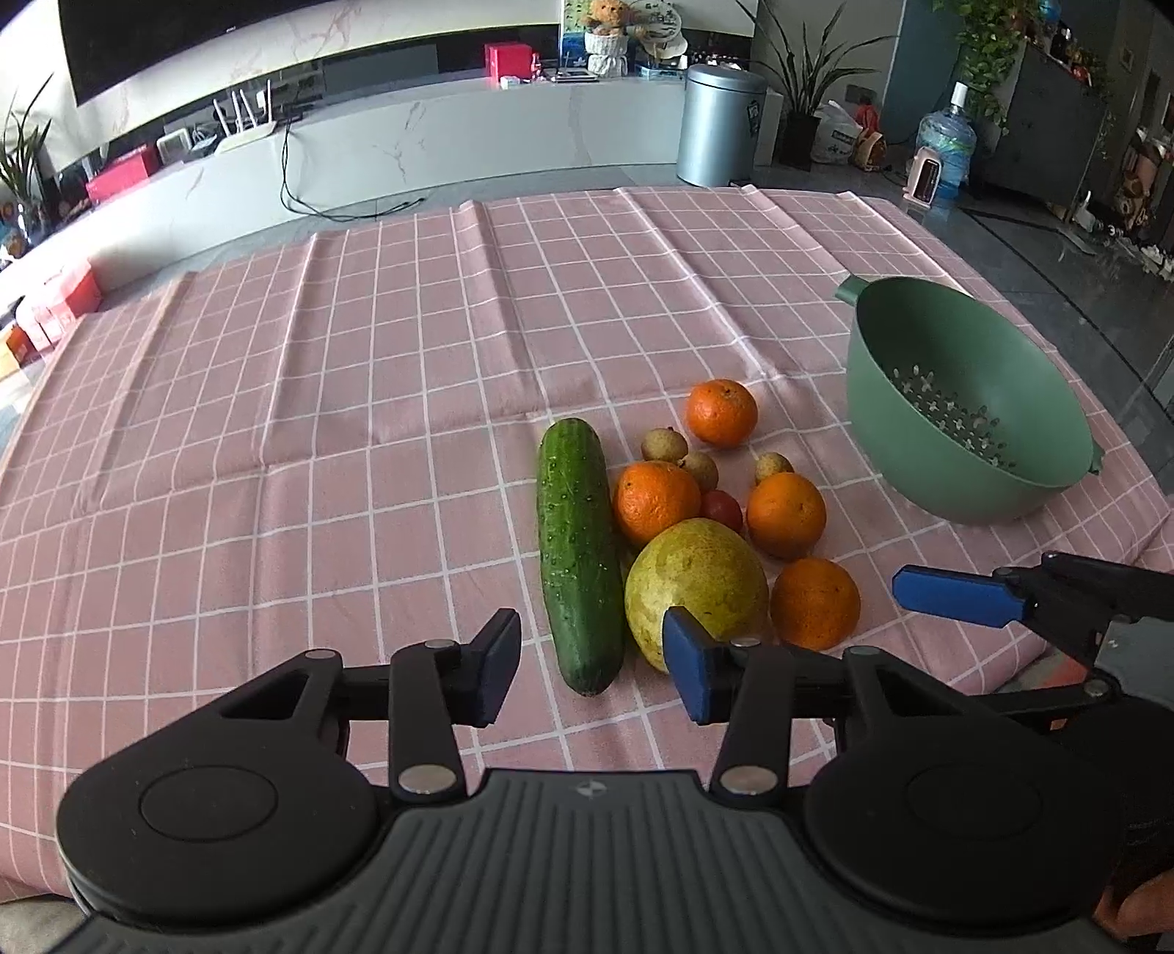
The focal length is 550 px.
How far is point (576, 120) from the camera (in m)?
1.452
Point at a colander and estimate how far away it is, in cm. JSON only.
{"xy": [963, 415], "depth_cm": 36.7}
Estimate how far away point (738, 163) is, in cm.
146.2
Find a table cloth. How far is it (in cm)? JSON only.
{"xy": [266, 459], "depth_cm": 31.6}
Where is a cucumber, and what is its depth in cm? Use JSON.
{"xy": [577, 541], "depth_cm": 25.1}
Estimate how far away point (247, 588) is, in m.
0.264
